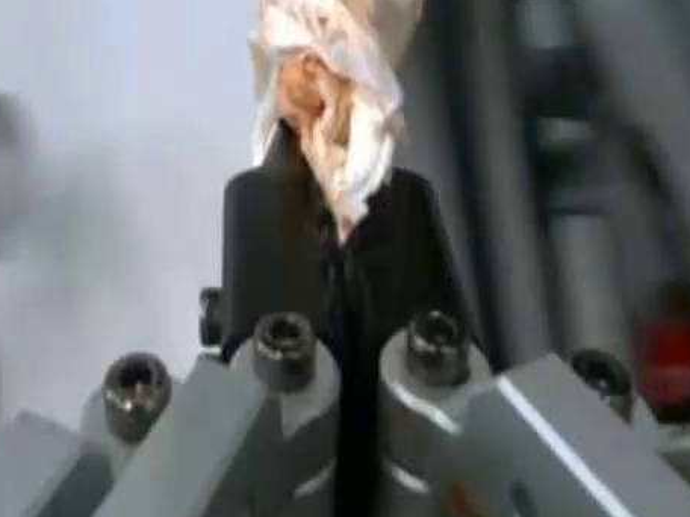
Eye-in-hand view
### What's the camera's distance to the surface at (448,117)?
Approximately 0.841 m

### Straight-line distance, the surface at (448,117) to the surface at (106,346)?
Approximately 0.447 m

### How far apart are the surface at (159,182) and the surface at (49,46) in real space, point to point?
Approximately 0.186 m

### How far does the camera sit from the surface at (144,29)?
Approximately 0.771 m

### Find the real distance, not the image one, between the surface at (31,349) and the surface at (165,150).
Approximately 0.302 m

